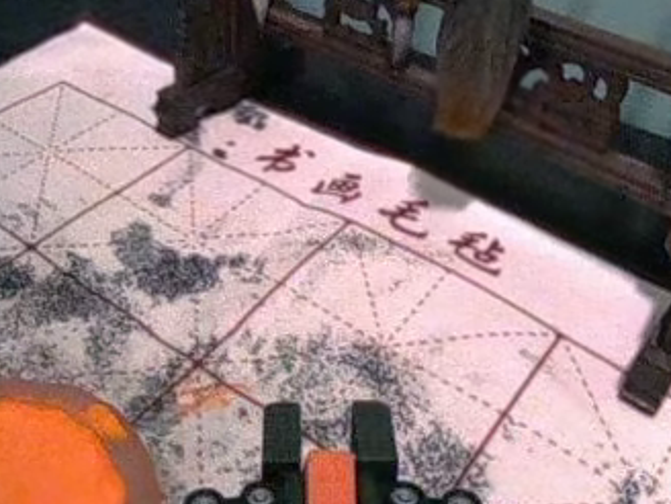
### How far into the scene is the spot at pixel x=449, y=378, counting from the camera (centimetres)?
approx. 30.0 centimetres

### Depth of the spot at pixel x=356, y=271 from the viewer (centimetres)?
approx. 33.6 centimetres

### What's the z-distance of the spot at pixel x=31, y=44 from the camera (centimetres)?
approx. 47.0 centimetres

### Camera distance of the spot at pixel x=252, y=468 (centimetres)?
approx. 27.0 centimetres

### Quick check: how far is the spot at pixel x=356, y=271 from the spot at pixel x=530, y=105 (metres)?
approx. 0.096 metres

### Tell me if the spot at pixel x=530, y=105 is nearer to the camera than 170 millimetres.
no

